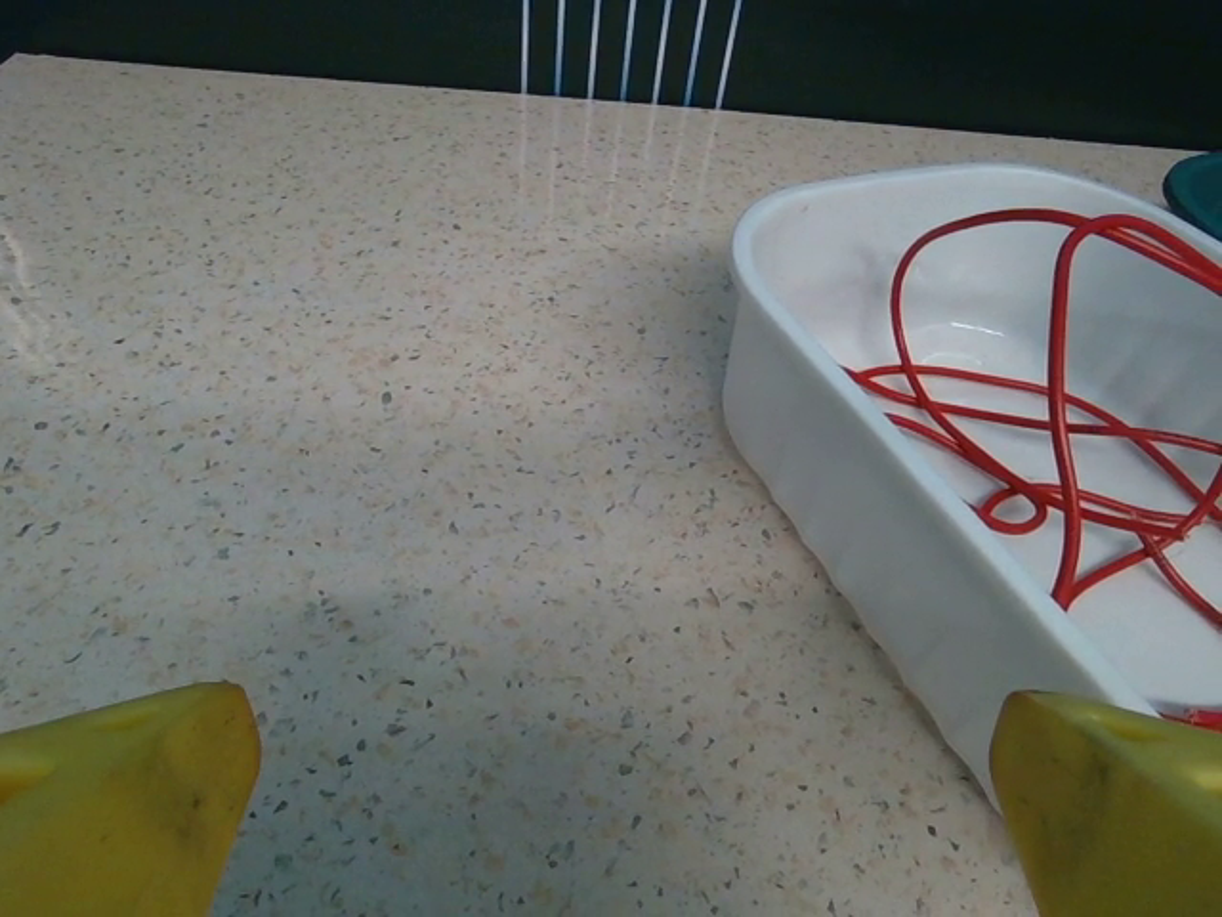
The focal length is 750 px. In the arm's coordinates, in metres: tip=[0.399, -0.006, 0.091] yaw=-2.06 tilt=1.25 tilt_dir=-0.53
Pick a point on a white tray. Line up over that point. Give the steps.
White tray: at (948, 593)
Spot straight below the gripper: (575, 898)
Error right in the picture ≈ 0.071 m
Error up in the picture ≈ 0.046 m
Picture right, in the arm's axes = (cos(yaw), sin(yaw)) = (cos(-2.06), sin(-2.06)) = (-0.470, -0.883)
Picture up, in the arm's axes = (-sin(yaw), cos(yaw)) = (0.883, -0.470)
Move = error right · picture right + error up · picture up = 0.071 · (-0.470, -0.883) + 0.046 · (0.883, -0.470) = (0.007, -0.084) m
New position = tip + move = (0.399, -0.006) + (0.007, -0.084) = (0.406, -0.090) m
Distance to move = √(0.007² + (-0.084)²) = 0.084 m
Already lined up (within 0.02 m)? 0.084 ≥ 0.02, so no
